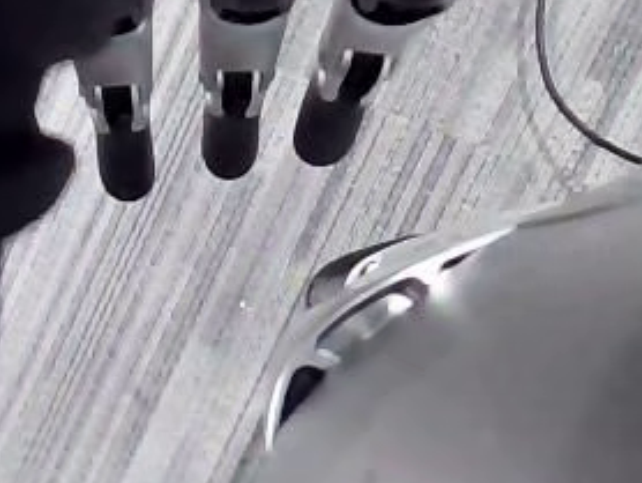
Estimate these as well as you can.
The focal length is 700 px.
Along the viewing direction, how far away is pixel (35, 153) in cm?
6.2 centimetres
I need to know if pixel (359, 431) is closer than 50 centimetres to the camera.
yes
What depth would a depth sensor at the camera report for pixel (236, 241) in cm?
74.5 centimetres
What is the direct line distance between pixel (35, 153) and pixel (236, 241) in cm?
68.6 centimetres
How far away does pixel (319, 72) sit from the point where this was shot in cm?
15.3 centimetres
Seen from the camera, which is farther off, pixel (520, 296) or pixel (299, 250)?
pixel (299, 250)
